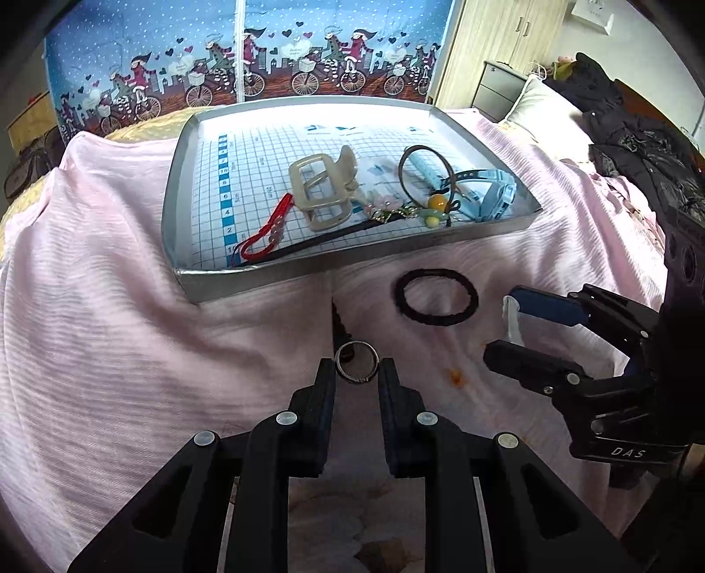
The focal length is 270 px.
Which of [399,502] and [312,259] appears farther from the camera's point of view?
[312,259]

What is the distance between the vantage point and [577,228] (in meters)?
0.28

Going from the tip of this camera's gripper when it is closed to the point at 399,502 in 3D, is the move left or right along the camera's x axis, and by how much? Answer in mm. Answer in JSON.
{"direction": "right", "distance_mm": 20}

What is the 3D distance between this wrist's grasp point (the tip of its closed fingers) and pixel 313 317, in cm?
4.6

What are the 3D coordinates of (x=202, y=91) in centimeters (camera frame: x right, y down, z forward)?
(-49.9, -67.4, 58.6)

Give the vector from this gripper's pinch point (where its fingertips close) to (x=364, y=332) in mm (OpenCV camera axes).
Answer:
(6, -13, 31)

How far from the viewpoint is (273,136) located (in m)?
0.26

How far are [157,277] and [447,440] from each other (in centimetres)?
17.9

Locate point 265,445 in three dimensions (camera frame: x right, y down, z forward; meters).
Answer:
(-0.025, 0.041, 0.064)

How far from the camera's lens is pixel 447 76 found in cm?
84.8

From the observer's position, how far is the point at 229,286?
148 millimetres

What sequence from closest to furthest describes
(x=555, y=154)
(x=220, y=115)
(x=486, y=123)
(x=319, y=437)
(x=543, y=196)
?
(x=319, y=437) → (x=220, y=115) → (x=543, y=196) → (x=486, y=123) → (x=555, y=154)

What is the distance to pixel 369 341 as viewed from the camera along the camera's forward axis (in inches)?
6.21

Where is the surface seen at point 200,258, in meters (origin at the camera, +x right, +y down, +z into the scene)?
(-0.110, -0.028, 0.169)

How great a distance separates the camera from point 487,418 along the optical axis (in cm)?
12.4

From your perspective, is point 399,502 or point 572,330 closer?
point 399,502

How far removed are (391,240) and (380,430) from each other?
0.12 metres

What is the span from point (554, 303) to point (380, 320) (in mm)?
118

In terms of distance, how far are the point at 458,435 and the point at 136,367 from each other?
0.510ft

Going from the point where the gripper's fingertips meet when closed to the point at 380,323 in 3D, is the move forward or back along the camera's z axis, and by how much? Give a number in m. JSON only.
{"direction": "forward", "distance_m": 0.034}

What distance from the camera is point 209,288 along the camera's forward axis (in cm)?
14.4

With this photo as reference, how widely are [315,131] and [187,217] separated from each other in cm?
18.3

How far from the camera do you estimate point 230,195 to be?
0.20 meters

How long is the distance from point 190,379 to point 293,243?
115 mm

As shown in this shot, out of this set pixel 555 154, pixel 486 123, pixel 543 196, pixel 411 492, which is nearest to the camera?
pixel 411 492

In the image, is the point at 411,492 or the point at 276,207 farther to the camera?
the point at 276,207

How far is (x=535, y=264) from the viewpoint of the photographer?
0.22 meters
